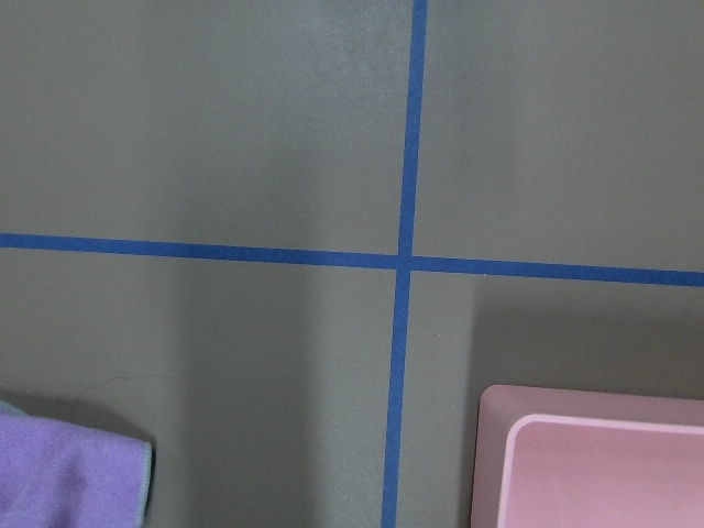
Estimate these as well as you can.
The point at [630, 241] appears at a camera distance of 35.5 centimeters.
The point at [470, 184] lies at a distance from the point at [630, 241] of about 11.8 centimeters.
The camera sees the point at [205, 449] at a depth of 36.4 centimeters.
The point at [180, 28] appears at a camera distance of 36.4 centimeters.
